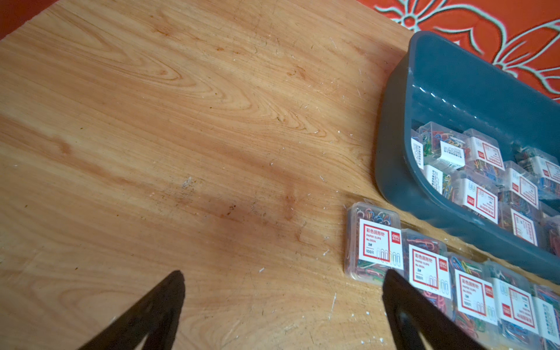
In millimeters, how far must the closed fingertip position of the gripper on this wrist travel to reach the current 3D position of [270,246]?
95

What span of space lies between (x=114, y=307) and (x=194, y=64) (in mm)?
235

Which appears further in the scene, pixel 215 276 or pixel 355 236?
pixel 355 236

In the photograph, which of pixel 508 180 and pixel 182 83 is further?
pixel 508 180

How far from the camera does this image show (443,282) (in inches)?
7.58

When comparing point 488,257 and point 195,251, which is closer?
point 195,251

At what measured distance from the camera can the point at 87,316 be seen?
140 mm

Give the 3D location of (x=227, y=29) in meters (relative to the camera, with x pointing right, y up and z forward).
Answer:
(-0.078, 0.181, 0.272)

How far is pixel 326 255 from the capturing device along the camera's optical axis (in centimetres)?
19.8

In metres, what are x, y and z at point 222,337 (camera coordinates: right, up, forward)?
(-0.048, -0.124, 0.154)

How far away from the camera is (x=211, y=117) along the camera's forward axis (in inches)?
8.62

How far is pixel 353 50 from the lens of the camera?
0.327 m

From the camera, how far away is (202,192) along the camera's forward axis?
189 millimetres

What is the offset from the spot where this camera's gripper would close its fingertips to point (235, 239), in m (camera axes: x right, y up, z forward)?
(-0.045, -0.011, 0.086)

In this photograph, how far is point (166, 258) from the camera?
16.3cm

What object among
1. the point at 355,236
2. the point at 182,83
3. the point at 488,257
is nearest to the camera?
the point at 355,236

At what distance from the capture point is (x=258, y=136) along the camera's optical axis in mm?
226

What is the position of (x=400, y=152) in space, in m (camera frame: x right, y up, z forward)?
(0.111, 0.015, 0.185)

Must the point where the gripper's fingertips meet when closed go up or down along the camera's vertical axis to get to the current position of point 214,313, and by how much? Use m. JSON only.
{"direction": "down", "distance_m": 0.058}

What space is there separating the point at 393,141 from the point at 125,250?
10.38 inches

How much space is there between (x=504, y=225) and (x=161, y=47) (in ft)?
1.502

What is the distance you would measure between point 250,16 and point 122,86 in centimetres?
19.9

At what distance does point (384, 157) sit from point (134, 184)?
0.828 ft

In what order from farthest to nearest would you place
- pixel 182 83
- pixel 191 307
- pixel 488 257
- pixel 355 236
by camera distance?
pixel 488 257 → pixel 182 83 → pixel 355 236 → pixel 191 307

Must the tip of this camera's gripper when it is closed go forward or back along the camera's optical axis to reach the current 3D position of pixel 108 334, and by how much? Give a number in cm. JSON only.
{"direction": "back", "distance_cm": 3.4}

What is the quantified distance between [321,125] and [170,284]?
0.220 metres

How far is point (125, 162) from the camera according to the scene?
0.181 meters
